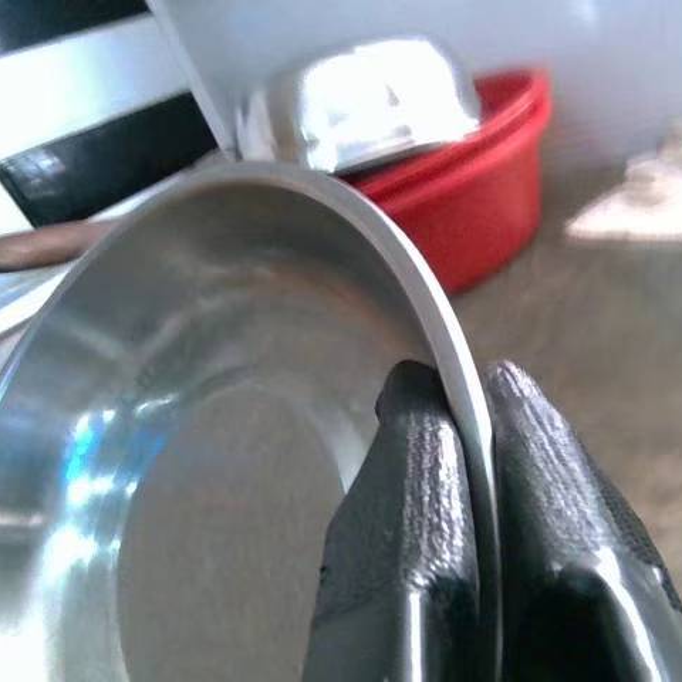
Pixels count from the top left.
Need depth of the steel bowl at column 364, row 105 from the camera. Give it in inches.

about 15.5 inches

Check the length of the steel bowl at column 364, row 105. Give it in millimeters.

about 177 millimeters

